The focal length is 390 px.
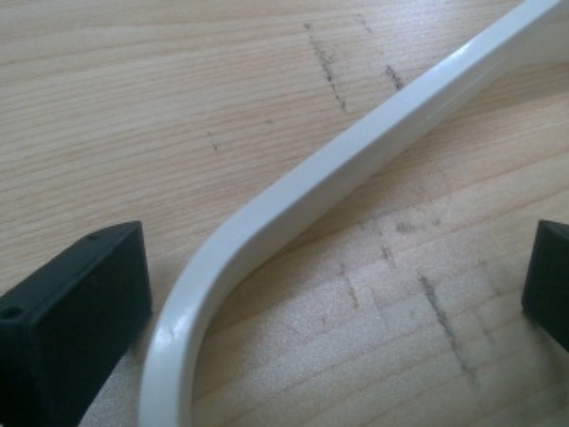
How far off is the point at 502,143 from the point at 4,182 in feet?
0.495

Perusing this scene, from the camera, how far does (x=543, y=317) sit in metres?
0.083

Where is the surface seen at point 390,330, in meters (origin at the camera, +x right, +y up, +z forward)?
(0.026, -0.029, 0.094)

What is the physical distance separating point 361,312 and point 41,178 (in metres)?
0.100

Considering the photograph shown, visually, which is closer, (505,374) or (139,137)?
(505,374)

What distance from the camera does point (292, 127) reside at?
0.399 feet

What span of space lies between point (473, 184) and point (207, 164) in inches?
3.11

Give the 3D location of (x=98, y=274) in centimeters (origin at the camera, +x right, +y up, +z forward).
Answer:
(-3.3, -1.1, 6.9)

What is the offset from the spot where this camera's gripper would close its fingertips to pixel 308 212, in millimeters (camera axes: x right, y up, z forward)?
(-7, 8, -23)

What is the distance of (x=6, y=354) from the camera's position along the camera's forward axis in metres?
0.055

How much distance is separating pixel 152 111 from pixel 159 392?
0.089 metres

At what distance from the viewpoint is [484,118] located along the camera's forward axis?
0.399 feet

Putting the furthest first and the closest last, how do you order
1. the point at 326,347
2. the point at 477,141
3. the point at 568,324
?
1. the point at 477,141
2. the point at 326,347
3. the point at 568,324

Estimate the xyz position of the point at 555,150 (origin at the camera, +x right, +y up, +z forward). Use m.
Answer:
(0.084, 0.020, 0.116)

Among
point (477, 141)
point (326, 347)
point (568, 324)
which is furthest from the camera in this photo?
point (477, 141)

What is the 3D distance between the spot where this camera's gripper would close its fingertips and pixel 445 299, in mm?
36

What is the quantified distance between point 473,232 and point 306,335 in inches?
2.12

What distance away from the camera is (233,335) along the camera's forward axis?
3.70 inches

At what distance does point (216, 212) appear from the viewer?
4.31 inches

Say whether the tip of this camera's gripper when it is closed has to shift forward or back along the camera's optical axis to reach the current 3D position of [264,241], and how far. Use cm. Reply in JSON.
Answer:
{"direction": "back", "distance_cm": 2.9}

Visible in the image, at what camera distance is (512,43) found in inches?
3.79

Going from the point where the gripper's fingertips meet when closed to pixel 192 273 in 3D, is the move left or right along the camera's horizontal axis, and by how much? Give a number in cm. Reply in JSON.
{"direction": "left", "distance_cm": 3.1}

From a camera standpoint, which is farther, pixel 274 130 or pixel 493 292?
pixel 274 130

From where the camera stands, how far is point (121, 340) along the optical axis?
3.00 inches

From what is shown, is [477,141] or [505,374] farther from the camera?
[477,141]

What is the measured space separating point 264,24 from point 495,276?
11.6cm

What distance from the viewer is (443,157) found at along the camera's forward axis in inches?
4.54
